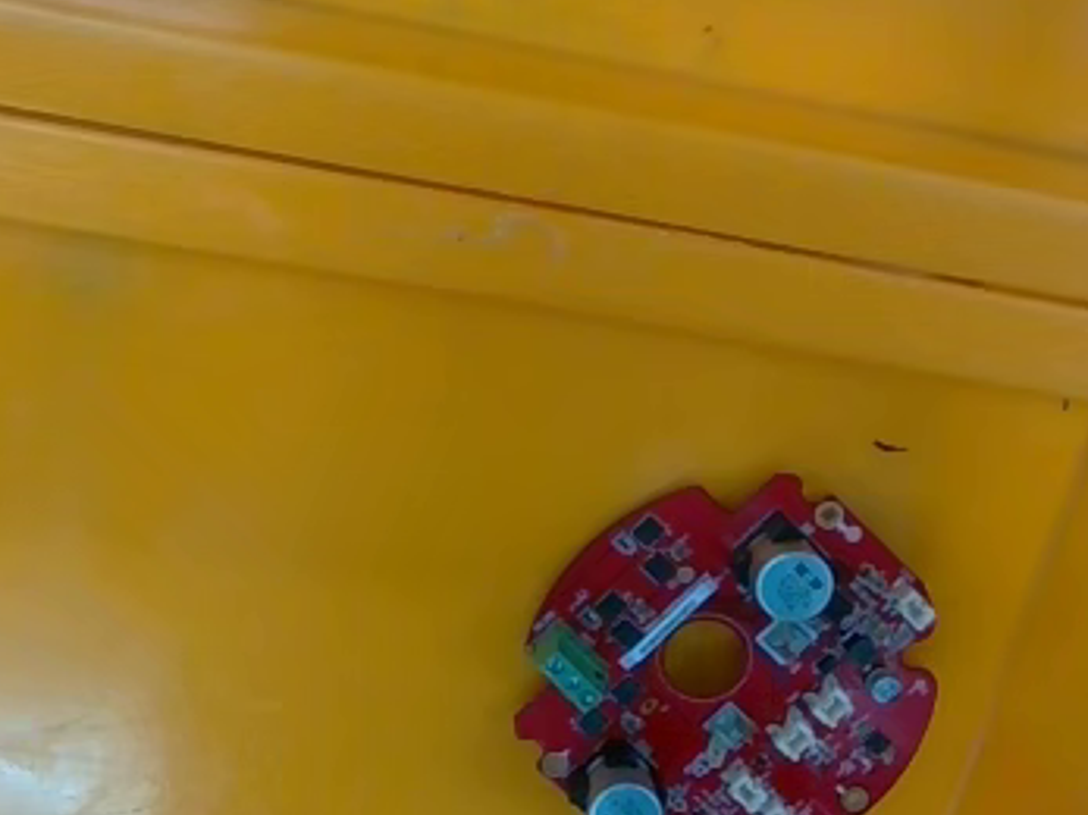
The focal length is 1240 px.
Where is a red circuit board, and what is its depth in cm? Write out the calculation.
Pixel: (816, 719)
Endpoints: (633, 773), (871, 536)
Span in pixels = √((871 − 633)² + (773 − 536)²) = 336 px
Actual span ≈ 7.5 cm
Depth = focal length × actual span ÷ span in pixels = 1240 × 7.5 ÷ 336 = 27.7 cm
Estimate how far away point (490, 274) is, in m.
0.188
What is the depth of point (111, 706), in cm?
28.1
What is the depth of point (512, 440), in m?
0.266
